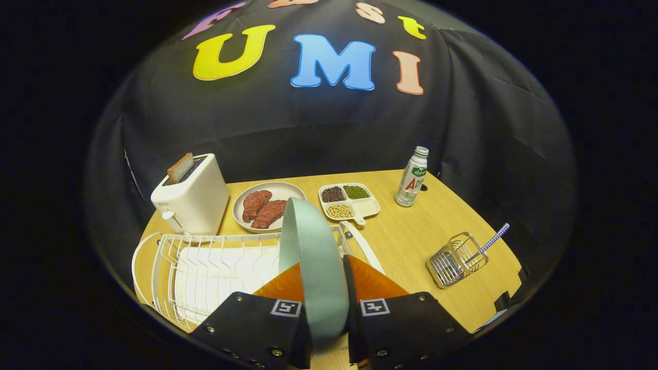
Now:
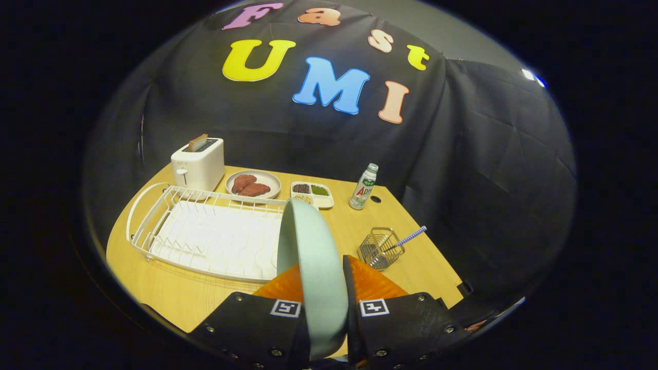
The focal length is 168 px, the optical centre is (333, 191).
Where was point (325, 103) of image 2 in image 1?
[332, 81]
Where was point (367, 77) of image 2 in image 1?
[372, 48]
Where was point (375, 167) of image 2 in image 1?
[425, 151]
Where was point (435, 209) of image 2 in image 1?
[477, 184]
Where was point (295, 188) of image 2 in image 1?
[324, 196]
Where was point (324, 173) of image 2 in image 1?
[353, 166]
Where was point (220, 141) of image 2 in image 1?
[210, 157]
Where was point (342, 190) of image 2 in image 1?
[382, 185]
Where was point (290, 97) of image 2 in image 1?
[287, 83]
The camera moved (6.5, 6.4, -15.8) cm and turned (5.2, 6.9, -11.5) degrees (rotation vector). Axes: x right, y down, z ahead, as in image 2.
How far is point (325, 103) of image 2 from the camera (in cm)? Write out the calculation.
In image 1: (332, 81)
Lens distortion: too large to triangulate
Estimated depth ≈ 73.3 cm
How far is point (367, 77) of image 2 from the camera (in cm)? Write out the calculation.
In image 1: (372, 48)
Lens distortion: too large to triangulate
Estimated depth ≈ 70.5 cm
